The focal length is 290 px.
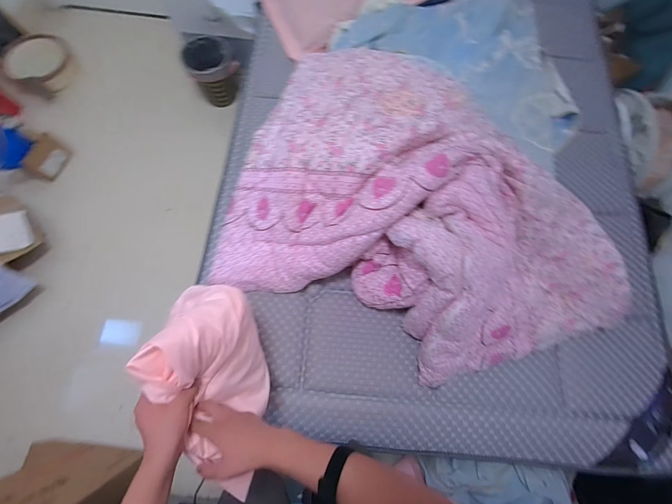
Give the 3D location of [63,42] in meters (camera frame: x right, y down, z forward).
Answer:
(-1.437, -1.103, 1.539)

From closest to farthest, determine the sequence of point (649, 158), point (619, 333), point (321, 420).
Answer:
1. point (321, 420)
2. point (619, 333)
3. point (649, 158)

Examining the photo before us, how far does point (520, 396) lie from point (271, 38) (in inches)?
60.70

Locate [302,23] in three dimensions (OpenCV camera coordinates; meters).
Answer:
(-0.132, -0.915, 1.167)

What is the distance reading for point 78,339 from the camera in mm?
1518

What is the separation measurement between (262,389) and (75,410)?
148.1 centimetres

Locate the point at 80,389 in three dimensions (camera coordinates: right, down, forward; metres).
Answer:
(-1.303, 0.703, 1.488)

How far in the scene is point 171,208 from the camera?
1647 mm

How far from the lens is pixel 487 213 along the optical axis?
0.733 m

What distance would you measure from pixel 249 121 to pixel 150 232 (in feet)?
3.186

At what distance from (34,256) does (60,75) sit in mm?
991

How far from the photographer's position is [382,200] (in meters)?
0.730

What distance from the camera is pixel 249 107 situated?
3.655 ft

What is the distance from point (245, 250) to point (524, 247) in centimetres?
85.6

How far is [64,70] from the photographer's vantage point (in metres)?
1.553

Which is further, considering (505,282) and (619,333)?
(619,333)

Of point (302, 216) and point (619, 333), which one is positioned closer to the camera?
point (302, 216)

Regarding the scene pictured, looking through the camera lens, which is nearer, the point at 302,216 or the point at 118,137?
the point at 302,216

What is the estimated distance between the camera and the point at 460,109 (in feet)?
2.859

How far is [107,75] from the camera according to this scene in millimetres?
1526

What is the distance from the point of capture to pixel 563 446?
0.851 m

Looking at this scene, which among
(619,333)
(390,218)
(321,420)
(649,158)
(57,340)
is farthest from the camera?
(57,340)

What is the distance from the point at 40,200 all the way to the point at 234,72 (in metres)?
1.177
